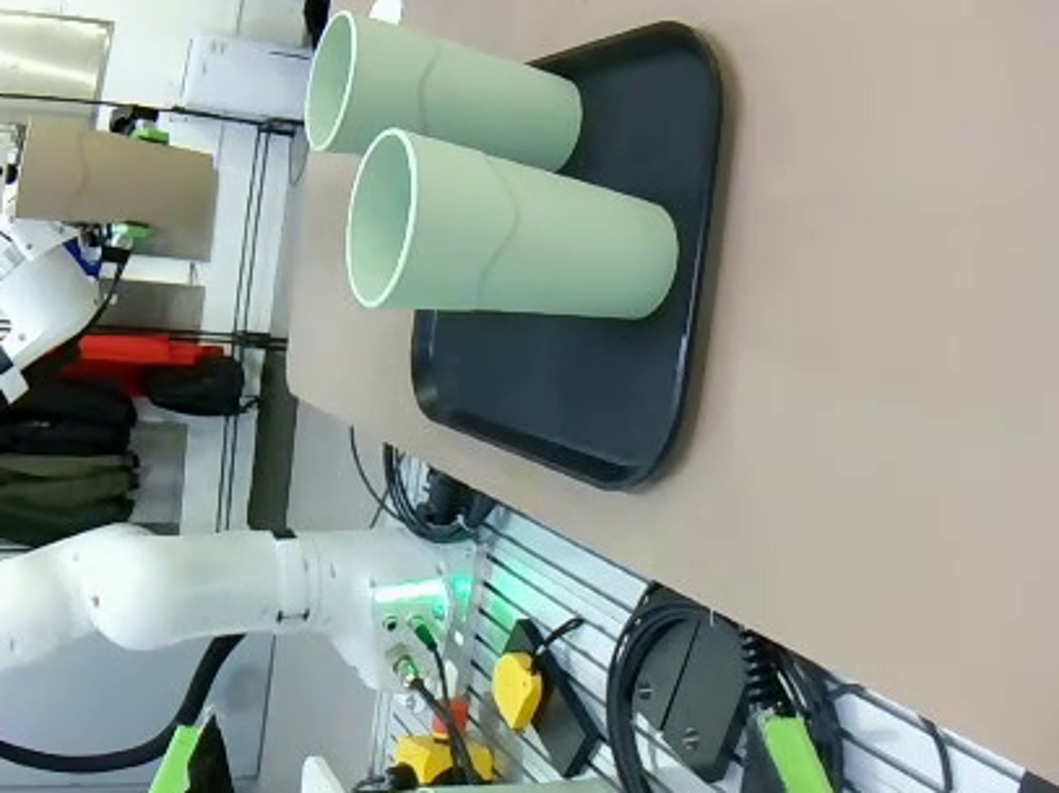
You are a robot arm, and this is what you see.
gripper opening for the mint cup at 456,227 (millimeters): 73
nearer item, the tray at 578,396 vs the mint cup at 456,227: mint cup
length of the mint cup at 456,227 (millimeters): 173
